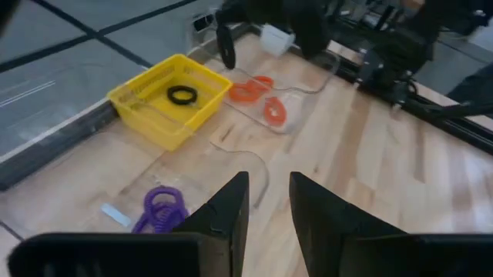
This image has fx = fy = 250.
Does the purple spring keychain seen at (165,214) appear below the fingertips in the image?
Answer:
Yes.
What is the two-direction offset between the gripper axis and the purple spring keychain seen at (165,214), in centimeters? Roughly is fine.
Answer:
It's 11 cm left and 12 cm down.
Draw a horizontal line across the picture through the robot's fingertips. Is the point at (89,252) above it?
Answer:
No.
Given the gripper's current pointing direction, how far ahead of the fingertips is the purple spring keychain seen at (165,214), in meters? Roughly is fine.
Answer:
I'd say 0.14 m.
